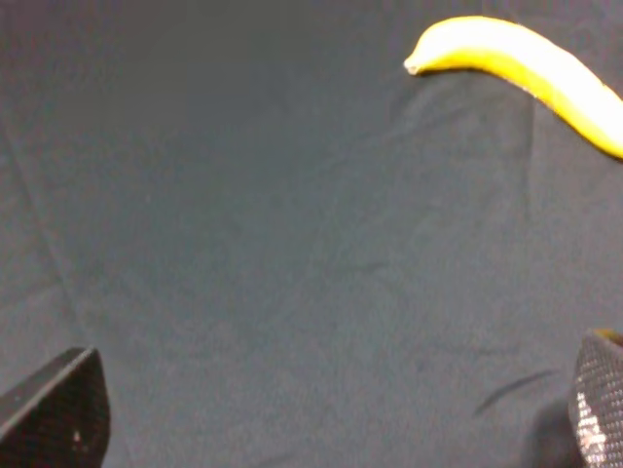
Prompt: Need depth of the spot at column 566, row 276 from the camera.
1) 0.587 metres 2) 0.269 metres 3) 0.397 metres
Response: 3) 0.397 metres

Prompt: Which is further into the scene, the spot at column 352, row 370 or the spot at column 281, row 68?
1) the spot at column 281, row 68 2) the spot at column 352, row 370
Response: 1) the spot at column 281, row 68

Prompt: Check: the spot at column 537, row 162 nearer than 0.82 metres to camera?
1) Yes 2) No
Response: 1) Yes

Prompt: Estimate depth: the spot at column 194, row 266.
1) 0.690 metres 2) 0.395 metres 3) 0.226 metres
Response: 2) 0.395 metres

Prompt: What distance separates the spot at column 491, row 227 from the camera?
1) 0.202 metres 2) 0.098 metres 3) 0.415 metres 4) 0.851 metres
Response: 3) 0.415 metres

